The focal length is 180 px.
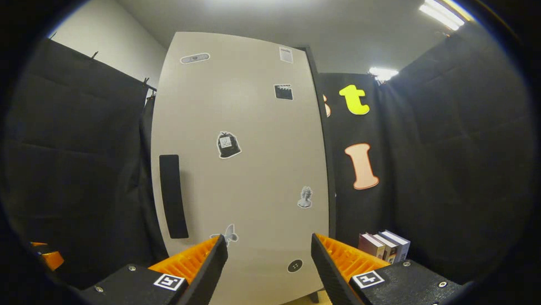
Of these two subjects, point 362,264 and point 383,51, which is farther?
point 383,51

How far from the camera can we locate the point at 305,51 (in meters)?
0.418

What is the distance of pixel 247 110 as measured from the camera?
0.326 metres

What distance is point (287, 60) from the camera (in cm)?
38.0

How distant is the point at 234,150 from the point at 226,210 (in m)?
0.120

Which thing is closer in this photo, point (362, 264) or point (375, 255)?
point (362, 264)

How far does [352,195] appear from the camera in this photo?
86.5 centimetres

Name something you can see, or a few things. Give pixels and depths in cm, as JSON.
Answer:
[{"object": "cabinet", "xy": [252, 190], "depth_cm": 31.1}]

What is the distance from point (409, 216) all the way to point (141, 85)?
1963 mm

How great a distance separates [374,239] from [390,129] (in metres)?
0.788

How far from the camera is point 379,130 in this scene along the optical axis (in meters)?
0.959

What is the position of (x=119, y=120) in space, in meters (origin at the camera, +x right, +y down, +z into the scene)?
(-1.024, -0.255, 0.858)

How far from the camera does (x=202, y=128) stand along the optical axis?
290mm

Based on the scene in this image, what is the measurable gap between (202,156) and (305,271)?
0.369m

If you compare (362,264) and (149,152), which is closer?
(362,264)

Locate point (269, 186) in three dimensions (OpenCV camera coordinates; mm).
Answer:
(-1, 73, 325)

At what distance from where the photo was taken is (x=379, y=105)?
101.1cm

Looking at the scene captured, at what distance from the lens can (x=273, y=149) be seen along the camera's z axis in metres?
0.338
